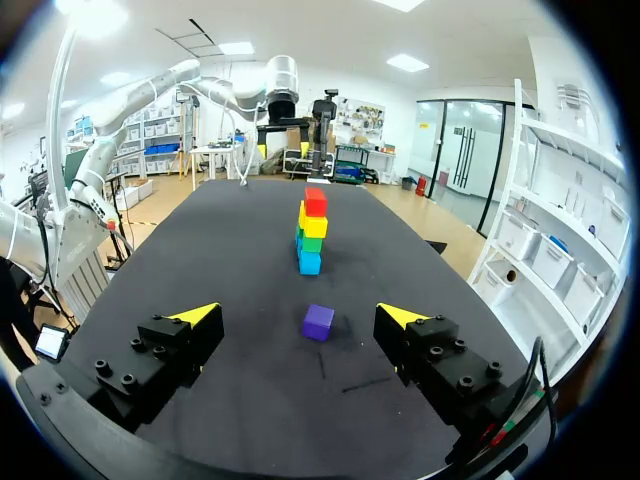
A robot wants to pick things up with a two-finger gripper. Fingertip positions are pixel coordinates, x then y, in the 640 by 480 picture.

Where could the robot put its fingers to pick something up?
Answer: [[296, 320], [338, 332]]

